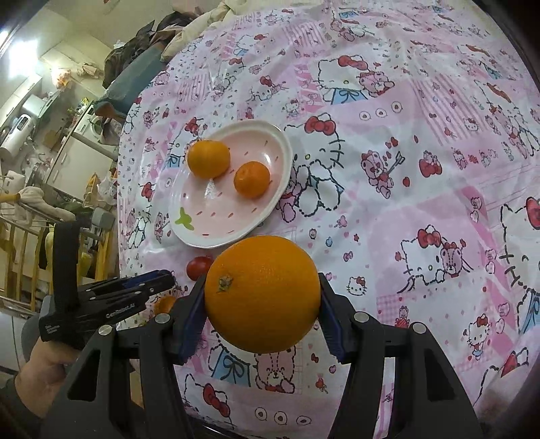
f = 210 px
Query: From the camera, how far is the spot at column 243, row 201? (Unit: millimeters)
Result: The depth is 267 mm.
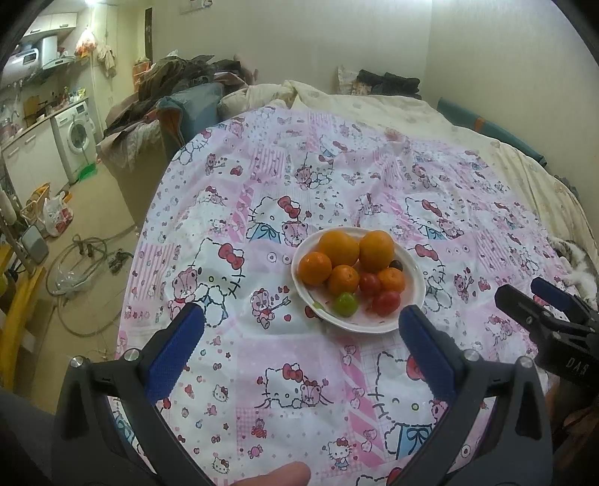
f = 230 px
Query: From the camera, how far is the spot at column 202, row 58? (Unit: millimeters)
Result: The depth is 884 mm.
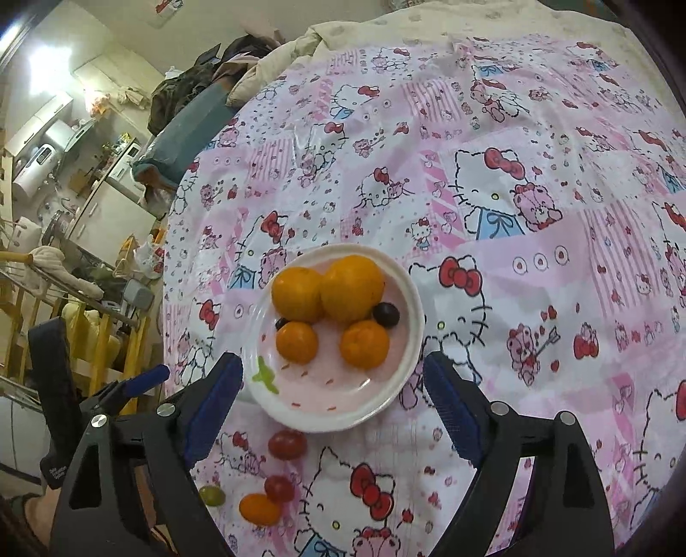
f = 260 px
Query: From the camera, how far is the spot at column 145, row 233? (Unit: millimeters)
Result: The depth is 2105 mm.
